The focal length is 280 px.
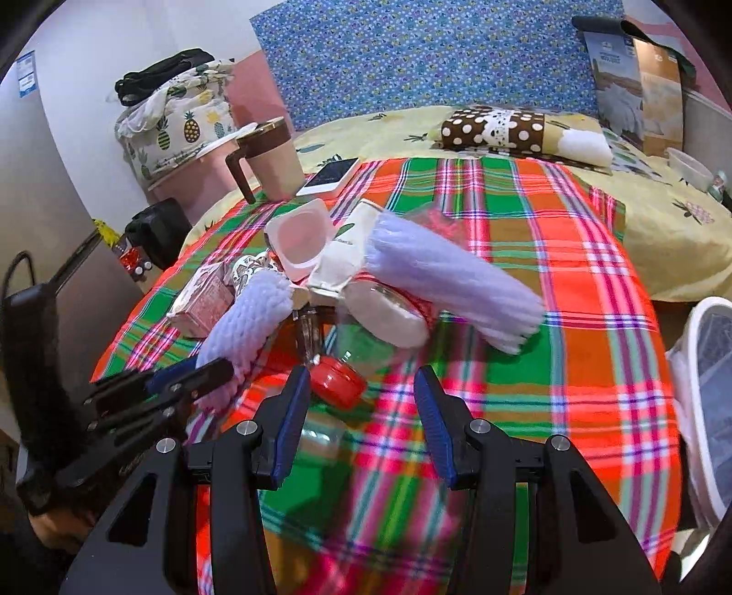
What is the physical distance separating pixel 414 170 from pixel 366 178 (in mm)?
75

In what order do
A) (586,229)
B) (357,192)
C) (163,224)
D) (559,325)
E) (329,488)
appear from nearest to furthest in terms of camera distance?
(329,488)
(559,325)
(586,229)
(357,192)
(163,224)

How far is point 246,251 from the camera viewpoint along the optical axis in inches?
13.41

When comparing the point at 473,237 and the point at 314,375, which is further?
the point at 473,237

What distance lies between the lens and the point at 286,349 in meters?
0.21

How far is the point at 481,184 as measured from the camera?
30.4 cm

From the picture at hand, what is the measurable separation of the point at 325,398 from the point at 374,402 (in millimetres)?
35

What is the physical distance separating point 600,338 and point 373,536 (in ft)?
0.62

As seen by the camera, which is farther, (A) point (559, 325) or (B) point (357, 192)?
(B) point (357, 192)

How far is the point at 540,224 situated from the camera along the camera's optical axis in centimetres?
23.1

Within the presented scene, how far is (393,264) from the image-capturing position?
0.13m

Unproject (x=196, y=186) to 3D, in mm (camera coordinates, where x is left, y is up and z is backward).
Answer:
(678, 494, -974)

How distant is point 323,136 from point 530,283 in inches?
47.49

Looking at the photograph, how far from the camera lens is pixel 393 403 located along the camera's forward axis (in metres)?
0.16

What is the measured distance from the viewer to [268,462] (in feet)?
0.22

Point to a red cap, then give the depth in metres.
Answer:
(339, 382), 0.141 metres

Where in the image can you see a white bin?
(705, 403)

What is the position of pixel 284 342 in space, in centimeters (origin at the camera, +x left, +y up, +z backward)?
(5.8, -3.0, -21.7)

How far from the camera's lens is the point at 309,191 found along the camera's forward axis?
0.40 m
